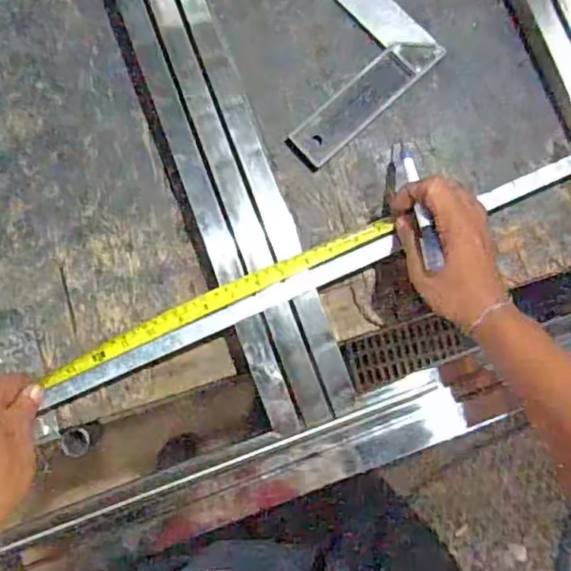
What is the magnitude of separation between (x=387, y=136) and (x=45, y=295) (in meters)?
0.37

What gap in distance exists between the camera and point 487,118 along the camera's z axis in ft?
2.01

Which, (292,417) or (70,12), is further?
(70,12)

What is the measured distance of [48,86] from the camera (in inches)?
23.13

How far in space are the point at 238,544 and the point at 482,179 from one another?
0.41m

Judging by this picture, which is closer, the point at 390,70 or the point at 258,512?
the point at 258,512

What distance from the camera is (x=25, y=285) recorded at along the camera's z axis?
1.842ft

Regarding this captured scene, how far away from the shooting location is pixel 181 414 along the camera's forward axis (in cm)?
56.6

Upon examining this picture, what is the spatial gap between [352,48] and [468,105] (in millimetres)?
133

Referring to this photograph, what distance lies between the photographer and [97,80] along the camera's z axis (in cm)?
59.1

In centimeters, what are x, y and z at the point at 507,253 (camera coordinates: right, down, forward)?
(21.9, -3.2, 60.0)

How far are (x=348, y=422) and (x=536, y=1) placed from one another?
1.521 feet

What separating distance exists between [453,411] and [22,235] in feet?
1.42

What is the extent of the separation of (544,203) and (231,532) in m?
0.43

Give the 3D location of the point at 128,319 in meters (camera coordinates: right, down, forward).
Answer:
(-0.150, 0.032, 0.566)

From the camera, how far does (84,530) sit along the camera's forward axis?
50.2 cm

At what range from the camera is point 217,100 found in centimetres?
56.0

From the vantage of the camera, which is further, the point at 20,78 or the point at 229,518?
the point at 20,78

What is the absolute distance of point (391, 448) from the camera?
1.749 ft

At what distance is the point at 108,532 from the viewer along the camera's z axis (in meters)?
0.51

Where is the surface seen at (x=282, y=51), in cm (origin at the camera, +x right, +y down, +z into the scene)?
(-0.3, -24.6, 61.0)
